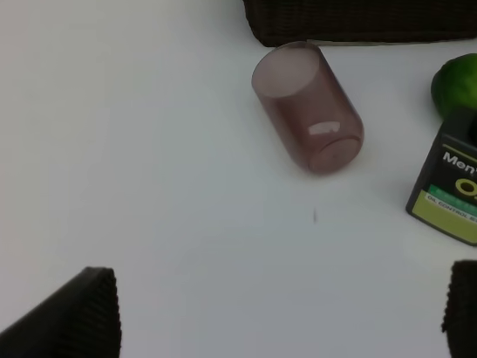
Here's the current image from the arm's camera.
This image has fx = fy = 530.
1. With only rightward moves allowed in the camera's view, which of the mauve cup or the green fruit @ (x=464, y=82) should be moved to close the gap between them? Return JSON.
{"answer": "the mauve cup"}
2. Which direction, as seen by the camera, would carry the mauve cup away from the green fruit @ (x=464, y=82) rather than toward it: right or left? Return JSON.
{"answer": "left"}
